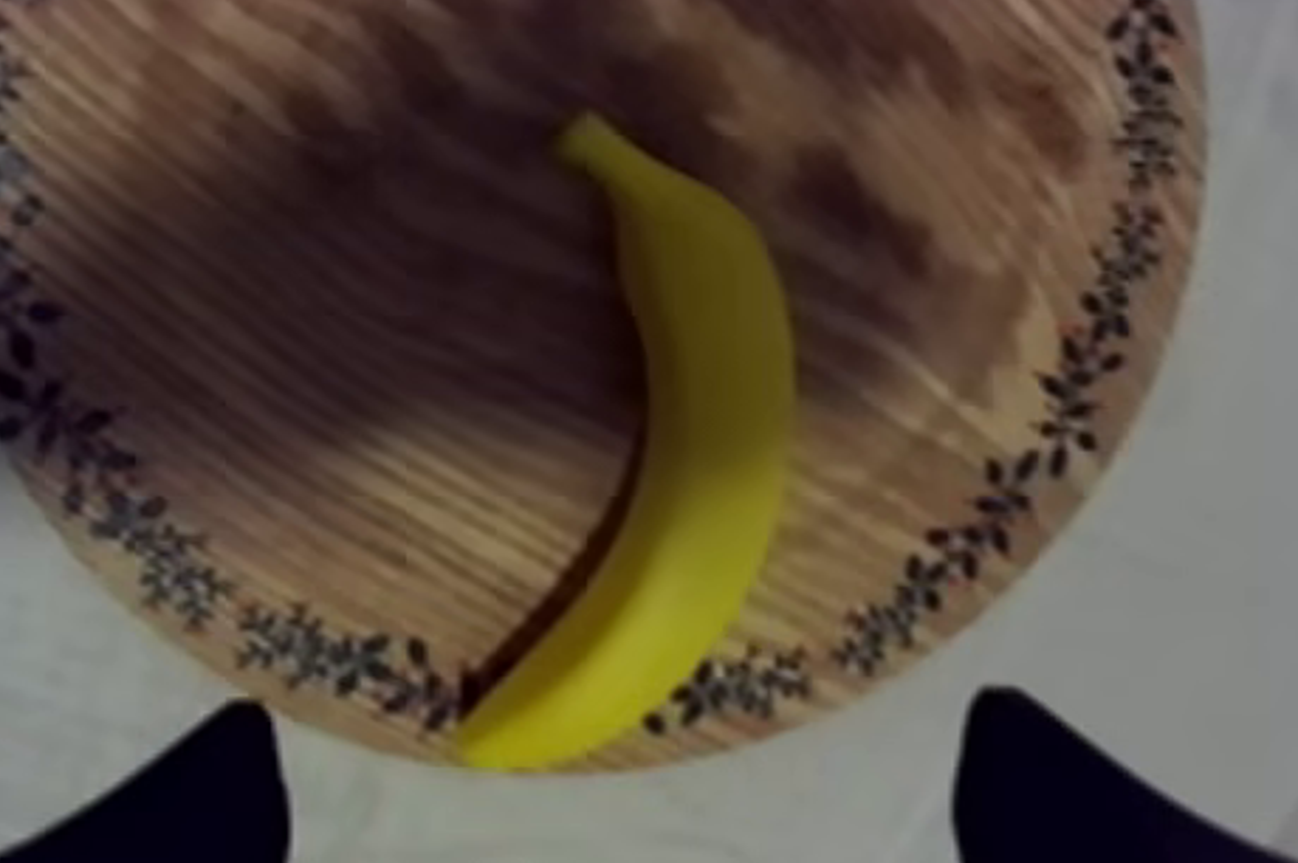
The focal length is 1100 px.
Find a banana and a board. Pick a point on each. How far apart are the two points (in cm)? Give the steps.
Banana: pixel (687, 466), depth ~ 22.6 cm
Board: pixel (249, 322), depth ~ 22.3 cm
Difference across the image ~ 9.9 cm
Depth difference = 22.6 - 22.3 = 0.3 cm
Straight-line distance = sqrt(difference across the image**2 + depth difference**2) = sqrt(9.9**2 + 0.3**2) = 9.9 cm
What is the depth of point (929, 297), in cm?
25.8
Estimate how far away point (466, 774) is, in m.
0.285
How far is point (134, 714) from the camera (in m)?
0.256
